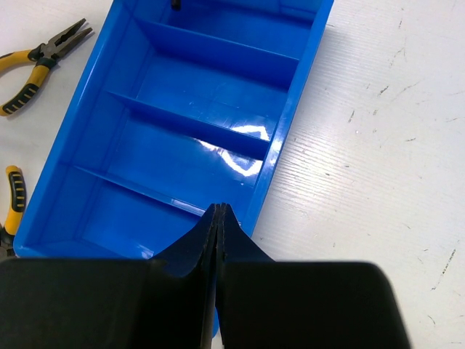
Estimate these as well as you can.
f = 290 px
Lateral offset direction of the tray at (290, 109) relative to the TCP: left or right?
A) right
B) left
A
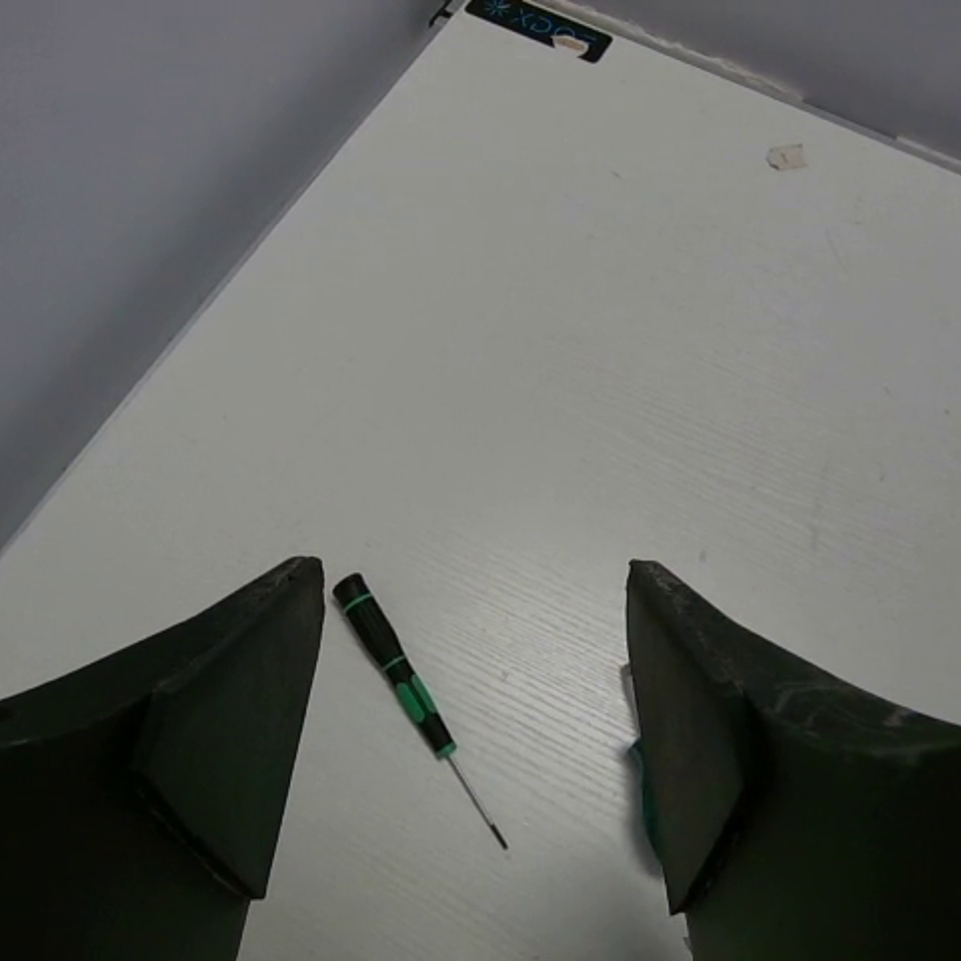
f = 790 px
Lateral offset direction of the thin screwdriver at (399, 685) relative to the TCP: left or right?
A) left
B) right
A
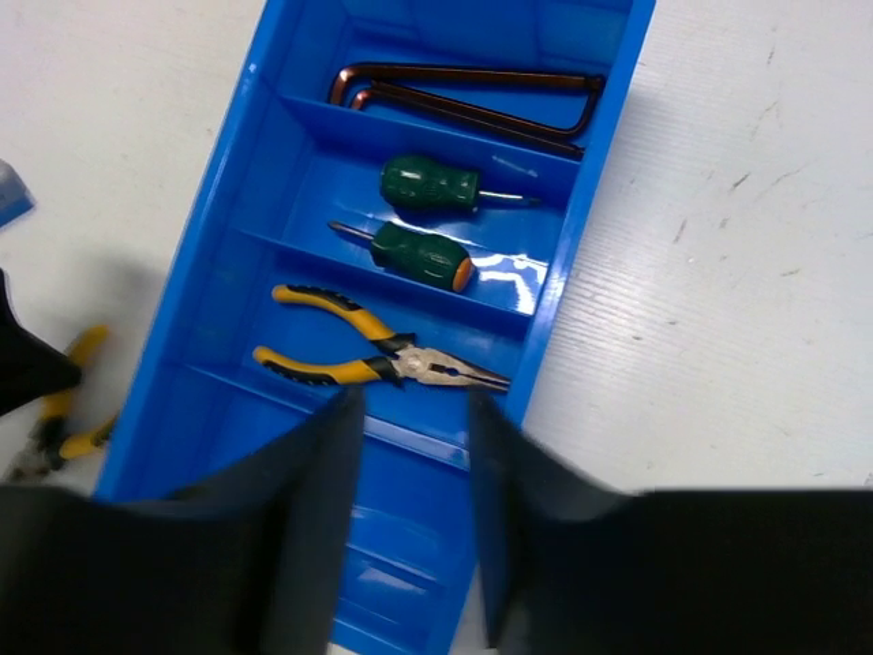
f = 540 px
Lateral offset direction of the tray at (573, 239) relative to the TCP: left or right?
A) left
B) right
B
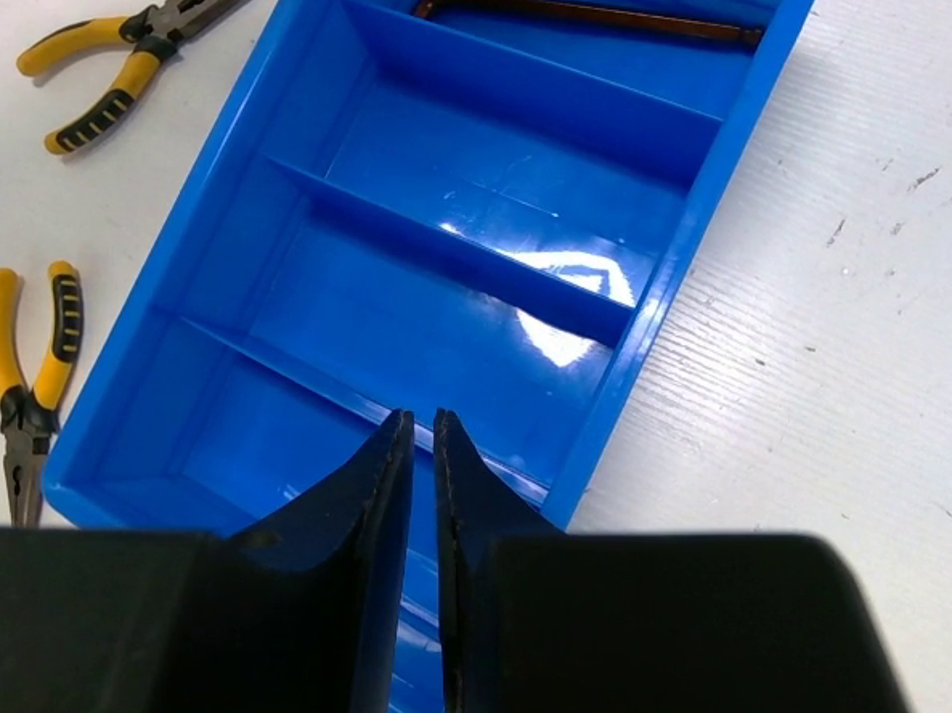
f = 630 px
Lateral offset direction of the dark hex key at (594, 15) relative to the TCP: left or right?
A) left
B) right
B
